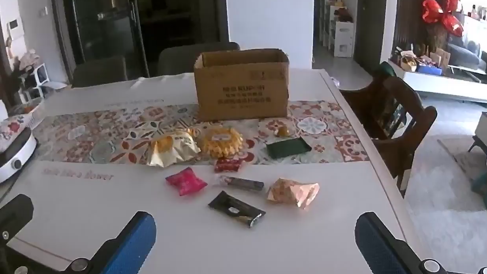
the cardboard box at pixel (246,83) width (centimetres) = 22.5
